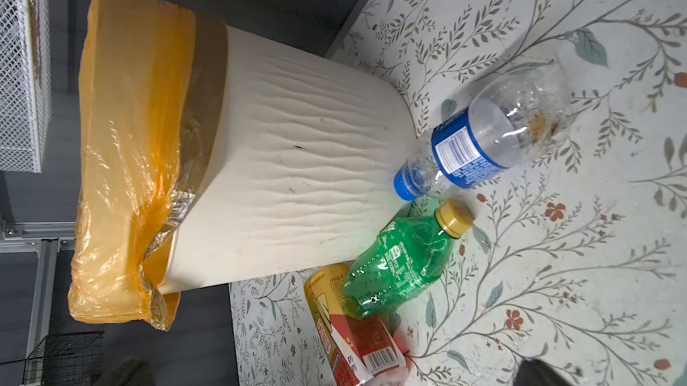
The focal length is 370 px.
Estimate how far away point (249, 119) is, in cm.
28.5
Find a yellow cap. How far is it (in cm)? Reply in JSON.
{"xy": [455, 219], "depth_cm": 32.8}
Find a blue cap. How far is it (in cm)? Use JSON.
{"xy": [403, 191], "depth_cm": 36.2}
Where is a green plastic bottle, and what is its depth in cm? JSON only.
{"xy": [395, 270], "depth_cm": 36.5}
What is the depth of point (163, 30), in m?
0.267
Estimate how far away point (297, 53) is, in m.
0.365
